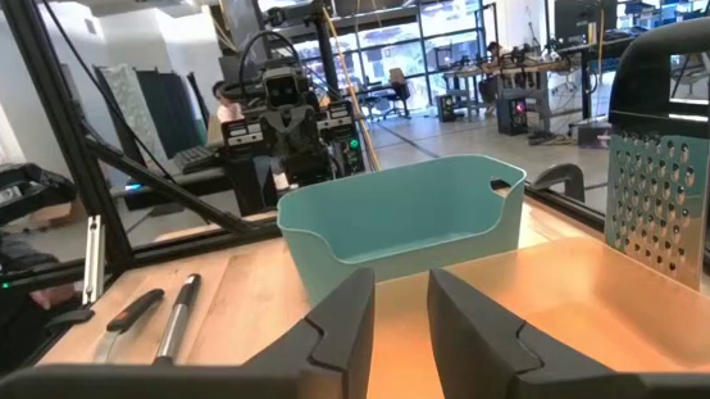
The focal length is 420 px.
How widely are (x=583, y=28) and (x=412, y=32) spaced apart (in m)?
2.10

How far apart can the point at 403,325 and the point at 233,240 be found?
1.466 ft

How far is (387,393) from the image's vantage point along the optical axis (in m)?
0.34

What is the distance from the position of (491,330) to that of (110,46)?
5.77 metres

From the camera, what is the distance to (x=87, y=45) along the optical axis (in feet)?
15.52

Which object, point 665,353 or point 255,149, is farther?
point 255,149

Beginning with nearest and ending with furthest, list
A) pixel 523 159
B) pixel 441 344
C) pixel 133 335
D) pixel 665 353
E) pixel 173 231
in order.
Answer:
1. pixel 441 344
2. pixel 665 353
3. pixel 133 335
4. pixel 173 231
5. pixel 523 159

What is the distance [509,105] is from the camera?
4.71m

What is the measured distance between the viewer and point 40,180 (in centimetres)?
84.5

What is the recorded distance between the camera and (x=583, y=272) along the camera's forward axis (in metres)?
0.39

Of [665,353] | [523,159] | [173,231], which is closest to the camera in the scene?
[665,353]

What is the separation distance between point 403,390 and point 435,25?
5.46 meters

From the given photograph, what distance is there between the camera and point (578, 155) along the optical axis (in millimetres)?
3539

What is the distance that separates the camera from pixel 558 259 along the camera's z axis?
0.39 m

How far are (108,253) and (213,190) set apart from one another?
495mm

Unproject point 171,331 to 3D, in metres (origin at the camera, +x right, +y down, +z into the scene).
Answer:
(-0.213, 0.154, 0.481)

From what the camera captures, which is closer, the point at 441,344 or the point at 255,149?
the point at 441,344

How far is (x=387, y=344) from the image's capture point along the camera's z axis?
395 mm

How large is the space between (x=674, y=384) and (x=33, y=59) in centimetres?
82.7

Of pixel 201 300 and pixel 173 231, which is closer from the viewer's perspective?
pixel 201 300

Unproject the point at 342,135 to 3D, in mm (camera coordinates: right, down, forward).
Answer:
(-17, -95, 623)

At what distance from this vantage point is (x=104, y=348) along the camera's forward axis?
18.81 inches

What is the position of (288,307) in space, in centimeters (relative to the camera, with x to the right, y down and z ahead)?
(-8.0, 13.3, 50.8)
